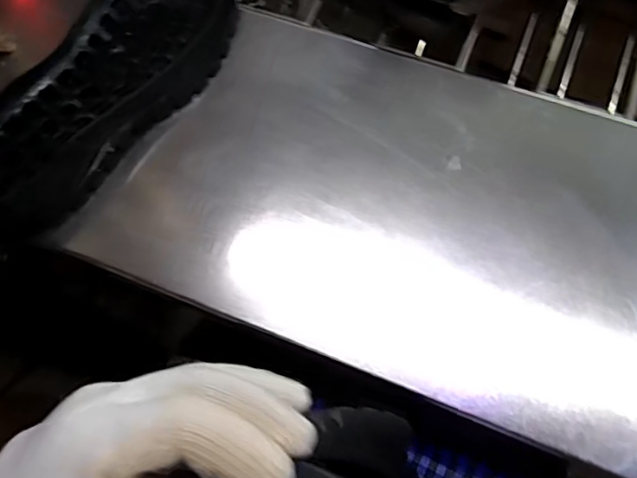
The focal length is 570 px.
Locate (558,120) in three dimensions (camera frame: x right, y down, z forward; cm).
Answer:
(17.4, -8.6, 40.1)

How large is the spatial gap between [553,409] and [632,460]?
0.052 m

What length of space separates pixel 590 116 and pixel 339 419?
0.276 meters

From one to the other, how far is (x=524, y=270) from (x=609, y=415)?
0.325 ft

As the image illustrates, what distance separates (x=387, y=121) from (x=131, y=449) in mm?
285

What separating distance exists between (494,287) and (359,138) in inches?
5.68

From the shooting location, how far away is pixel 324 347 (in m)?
0.387

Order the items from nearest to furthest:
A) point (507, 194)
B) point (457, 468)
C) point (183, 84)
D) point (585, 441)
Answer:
point (585, 441) → point (507, 194) → point (183, 84) → point (457, 468)

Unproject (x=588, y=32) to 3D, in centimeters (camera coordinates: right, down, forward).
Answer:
(38.7, -29.5, 77.9)

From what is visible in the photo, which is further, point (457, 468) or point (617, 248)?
point (457, 468)

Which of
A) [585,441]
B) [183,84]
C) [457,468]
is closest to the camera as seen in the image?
[585,441]

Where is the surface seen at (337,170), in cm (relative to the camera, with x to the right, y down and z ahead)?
(1.4, -5.1, 41.6)

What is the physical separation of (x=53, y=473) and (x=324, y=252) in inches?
8.34

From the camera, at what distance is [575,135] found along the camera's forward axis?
396mm

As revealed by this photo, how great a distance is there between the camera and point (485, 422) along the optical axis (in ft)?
1.201

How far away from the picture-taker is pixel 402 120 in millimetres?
423

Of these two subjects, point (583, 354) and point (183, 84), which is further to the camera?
point (183, 84)

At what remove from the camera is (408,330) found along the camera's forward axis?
0.385 metres

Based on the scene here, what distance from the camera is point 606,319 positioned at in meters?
0.369

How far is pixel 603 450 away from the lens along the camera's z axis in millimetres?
355

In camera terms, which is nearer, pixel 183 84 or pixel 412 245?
pixel 412 245

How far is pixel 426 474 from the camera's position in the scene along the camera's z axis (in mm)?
502

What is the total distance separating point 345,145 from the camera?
42.1 cm
